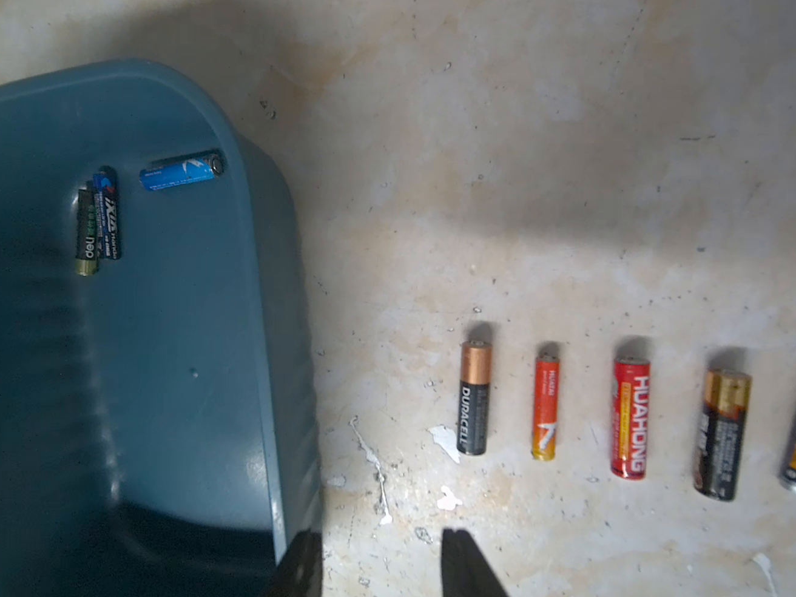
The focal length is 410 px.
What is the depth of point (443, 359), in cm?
19.7
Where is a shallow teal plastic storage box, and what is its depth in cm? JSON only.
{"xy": [130, 397], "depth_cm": 23.9}
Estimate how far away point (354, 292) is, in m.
0.203
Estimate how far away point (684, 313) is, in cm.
17.1
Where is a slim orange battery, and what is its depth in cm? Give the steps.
Pixel: (547, 361)
Edge pixels: (543, 460), (548, 354)
Size in the image = √((548 - 543)² + (460 - 354)²) = 106 px
Real size ≈ 4.5 cm
Distance = focal length · real size / size in the image = 410 · 4.5 / 106 = 17.4 cm
